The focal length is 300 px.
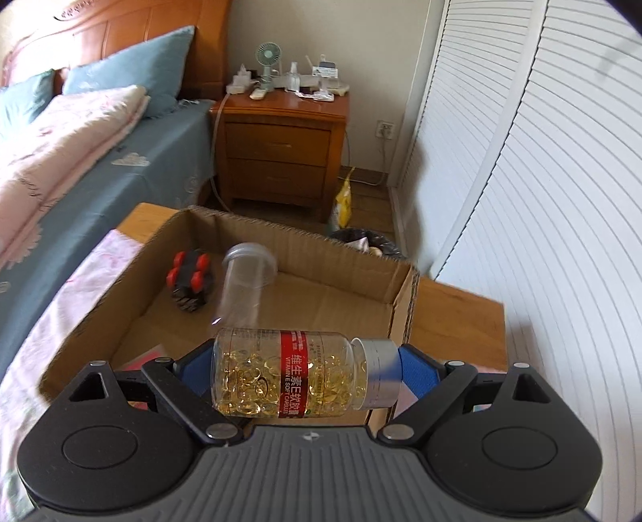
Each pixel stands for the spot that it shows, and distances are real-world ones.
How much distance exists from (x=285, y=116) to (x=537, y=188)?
79.4 cm

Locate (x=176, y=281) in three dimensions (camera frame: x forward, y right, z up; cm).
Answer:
(25.1, -12.0, -0.6)

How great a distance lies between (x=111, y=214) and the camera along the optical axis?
0.558 metres

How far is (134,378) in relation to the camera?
3.10 inches

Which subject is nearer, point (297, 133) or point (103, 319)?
point (103, 319)

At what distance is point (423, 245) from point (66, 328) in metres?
1.023

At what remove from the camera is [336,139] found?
37.31 inches

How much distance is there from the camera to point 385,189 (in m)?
1.485

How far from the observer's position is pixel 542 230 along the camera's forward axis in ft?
1.164

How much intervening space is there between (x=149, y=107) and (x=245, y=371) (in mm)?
1097

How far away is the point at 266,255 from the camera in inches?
11.04

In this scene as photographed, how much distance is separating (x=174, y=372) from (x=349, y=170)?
147.0cm

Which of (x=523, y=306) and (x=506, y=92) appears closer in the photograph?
(x=523, y=306)

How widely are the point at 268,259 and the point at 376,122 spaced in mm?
1246

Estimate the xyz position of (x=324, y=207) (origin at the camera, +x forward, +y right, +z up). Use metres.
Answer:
(1.188, 0.060, 0.268)

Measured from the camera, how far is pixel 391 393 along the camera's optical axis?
12.2cm

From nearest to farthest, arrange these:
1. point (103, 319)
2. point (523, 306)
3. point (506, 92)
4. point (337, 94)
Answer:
point (103, 319)
point (523, 306)
point (506, 92)
point (337, 94)

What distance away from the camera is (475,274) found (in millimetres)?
571

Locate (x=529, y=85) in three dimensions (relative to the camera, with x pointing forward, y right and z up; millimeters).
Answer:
(349, 400, 345)

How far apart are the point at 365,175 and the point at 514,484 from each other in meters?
1.552

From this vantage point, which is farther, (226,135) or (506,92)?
(226,135)

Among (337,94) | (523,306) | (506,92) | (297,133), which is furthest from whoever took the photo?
(337,94)

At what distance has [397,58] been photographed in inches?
39.32
